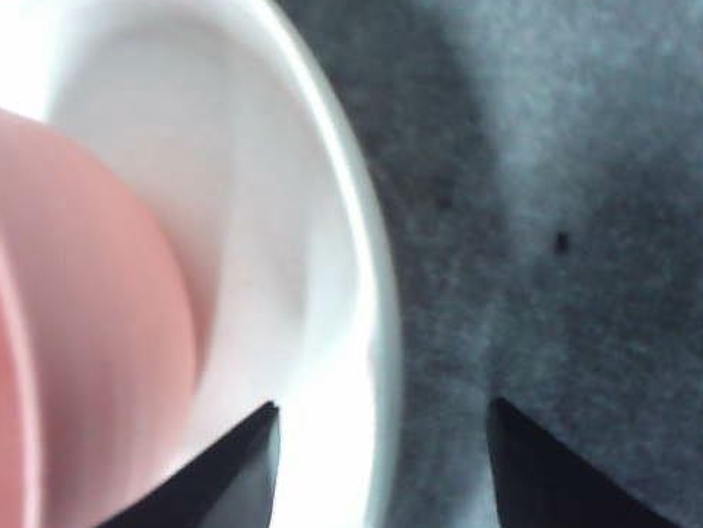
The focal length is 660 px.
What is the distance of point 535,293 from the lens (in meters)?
0.12

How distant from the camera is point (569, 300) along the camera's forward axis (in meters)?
0.12

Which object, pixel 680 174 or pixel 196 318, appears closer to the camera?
pixel 680 174

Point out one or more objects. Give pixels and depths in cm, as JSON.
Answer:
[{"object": "plate", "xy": [255, 195], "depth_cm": 14.8}]

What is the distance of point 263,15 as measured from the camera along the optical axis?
0.408ft

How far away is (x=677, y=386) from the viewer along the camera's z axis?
0.349 ft

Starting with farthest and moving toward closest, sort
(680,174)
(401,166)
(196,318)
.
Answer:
(196,318) > (401,166) > (680,174)

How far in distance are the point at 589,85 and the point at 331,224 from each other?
56 millimetres

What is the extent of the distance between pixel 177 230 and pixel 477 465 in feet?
0.29

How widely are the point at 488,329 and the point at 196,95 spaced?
0.09m

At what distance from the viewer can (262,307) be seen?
0.496 feet

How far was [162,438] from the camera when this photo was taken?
0.445 ft

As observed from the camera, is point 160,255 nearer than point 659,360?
No

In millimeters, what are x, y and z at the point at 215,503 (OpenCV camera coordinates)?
(-18, 32, 88)

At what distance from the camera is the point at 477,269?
0.12 meters

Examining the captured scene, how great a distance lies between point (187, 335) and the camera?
0.500ft

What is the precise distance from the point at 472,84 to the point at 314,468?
0.284ft

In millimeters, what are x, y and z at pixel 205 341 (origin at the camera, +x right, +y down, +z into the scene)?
(-35, 19, 161)
